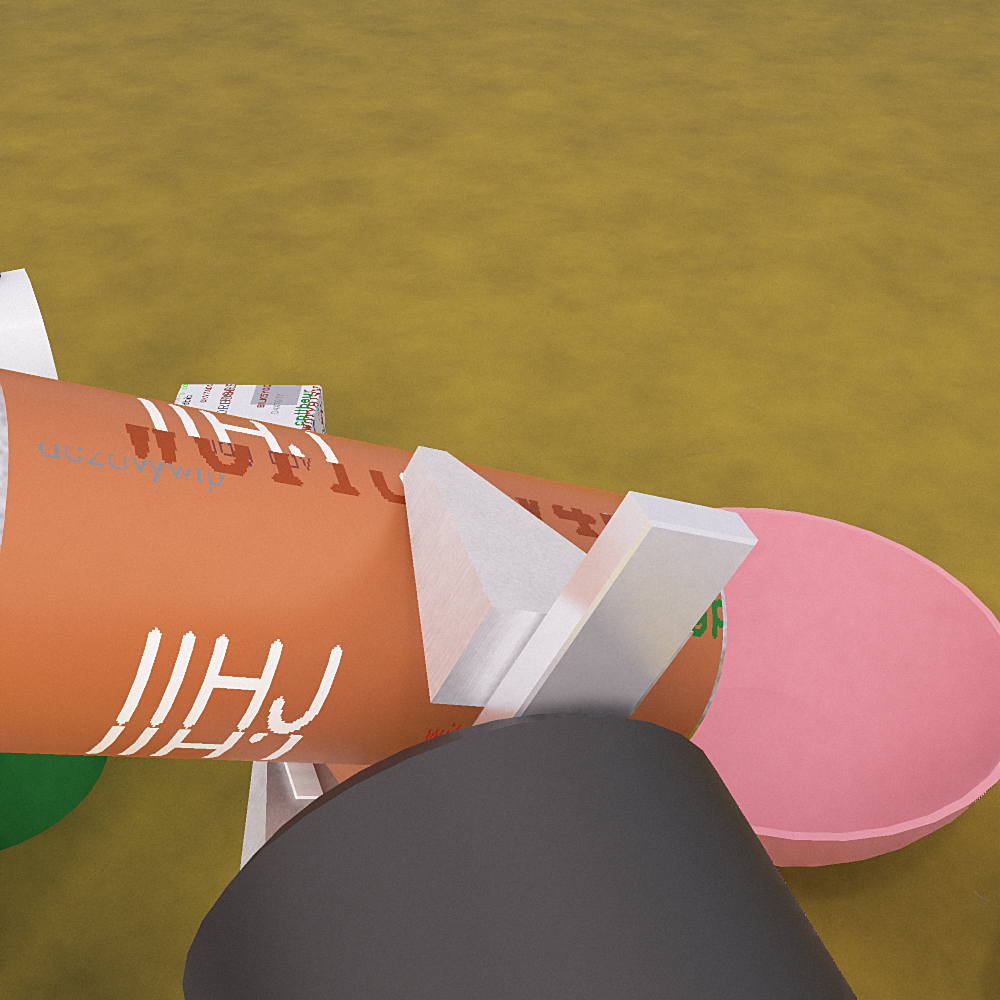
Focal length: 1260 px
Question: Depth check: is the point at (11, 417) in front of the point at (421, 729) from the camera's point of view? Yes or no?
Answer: Yes

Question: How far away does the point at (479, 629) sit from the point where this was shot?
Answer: The point at (479, 629) sits about 14.9 centimetres away.

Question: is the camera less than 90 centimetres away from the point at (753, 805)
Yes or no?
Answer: Yes

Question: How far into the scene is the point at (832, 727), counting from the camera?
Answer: It's 49.1 centimetres away.

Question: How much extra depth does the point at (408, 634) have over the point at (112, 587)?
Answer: Just about 2.6 centimetres.

